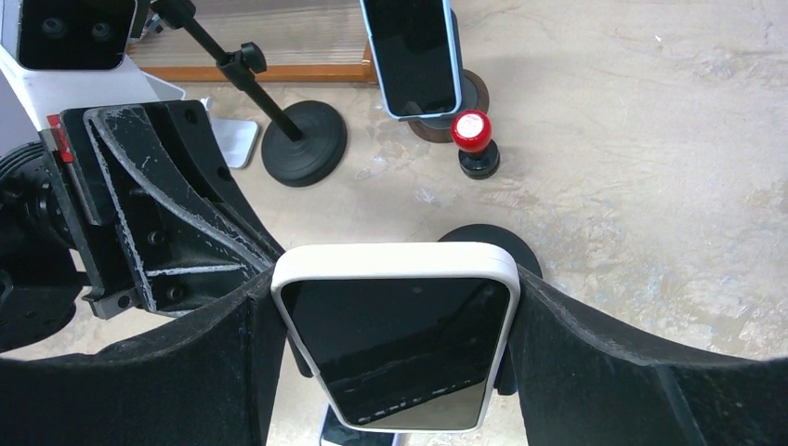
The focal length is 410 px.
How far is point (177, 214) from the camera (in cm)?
17.6
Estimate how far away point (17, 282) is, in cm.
21.8
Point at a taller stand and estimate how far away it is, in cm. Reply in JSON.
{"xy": [305, 138], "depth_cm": 47.6}
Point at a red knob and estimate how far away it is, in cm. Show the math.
Position in the image: (471, 127)
Opposite edges: (471, 110), (471, 153)
Span in the image = 153 − 110 = 43 px
Real span ≈ 3.8 cm
Distance from the camera = focal length × real span ÷ span in the image = 410 × 3.8 ÷ 43 = 36.2 cm
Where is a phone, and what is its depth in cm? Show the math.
Position in the image: (409, 25)
Opposite edges: (375, 63), (457, 48)
Span in the image = √((457 − 375)² + (63 − 48)²) = 83 px
Real span ≈ 7.7 cm
Distance from the camera = focal length × real span ÷ span in the image = 410 × 7.7 ÷ 83 = 38.0 cm
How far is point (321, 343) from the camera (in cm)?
13.4
